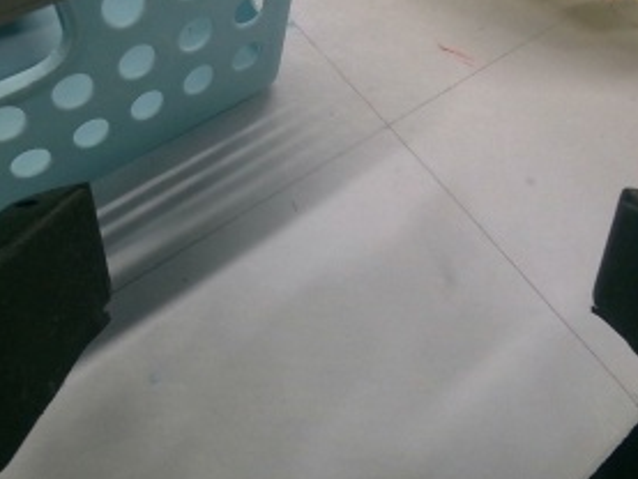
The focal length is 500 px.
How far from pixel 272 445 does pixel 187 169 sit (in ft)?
0.258

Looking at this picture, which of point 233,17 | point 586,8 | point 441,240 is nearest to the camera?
point 233,17

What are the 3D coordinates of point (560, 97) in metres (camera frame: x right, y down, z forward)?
(0.084, -0.049, 0.175)

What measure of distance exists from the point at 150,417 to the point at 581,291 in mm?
122

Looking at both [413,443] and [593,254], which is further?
[593,254]

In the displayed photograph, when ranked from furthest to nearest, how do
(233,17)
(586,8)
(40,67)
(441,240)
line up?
(586,8) → (441,240) → (233,17) → (40,67)

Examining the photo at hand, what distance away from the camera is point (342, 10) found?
177 millimetres

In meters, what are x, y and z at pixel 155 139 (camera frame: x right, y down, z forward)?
(-0.046, -0.028, 0.140)

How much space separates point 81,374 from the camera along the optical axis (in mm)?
118

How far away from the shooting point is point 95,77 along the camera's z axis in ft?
0.344

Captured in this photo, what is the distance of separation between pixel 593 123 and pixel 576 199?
0.109ft

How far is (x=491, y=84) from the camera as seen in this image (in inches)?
6.81

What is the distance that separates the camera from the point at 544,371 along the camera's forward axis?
0.438ft

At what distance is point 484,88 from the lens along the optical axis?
6.75 inches

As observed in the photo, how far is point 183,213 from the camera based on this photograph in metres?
0.138

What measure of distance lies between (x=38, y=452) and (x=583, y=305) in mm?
146

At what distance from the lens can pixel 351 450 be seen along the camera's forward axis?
0.119 meters

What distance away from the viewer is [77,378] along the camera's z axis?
118 mm

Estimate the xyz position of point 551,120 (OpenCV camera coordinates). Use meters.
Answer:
(0.079, -0.040, 0.170)

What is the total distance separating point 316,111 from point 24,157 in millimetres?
83

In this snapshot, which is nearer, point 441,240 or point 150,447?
point 150,447

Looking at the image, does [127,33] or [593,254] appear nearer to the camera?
[127,33]

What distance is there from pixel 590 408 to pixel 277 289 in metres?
0.089
